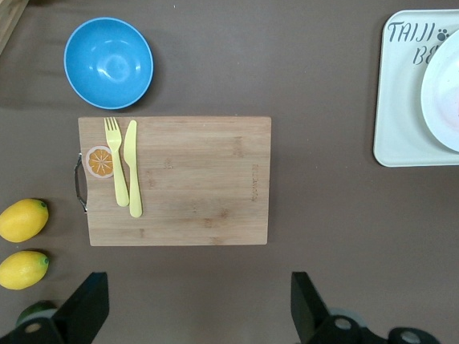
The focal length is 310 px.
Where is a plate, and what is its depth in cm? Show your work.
Pixel: (445, 86)
Edges: (447, 38), (447, 147)
Span in pixels = 147 - 38 = 109 px
True span ≈ 18.6 cm
Depth = focal length × true span / span in pixels = 310 × 18.6 / 109 = 52.9 cm
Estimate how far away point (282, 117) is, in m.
0.55
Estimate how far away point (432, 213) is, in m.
0.59
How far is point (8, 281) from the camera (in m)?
0.53
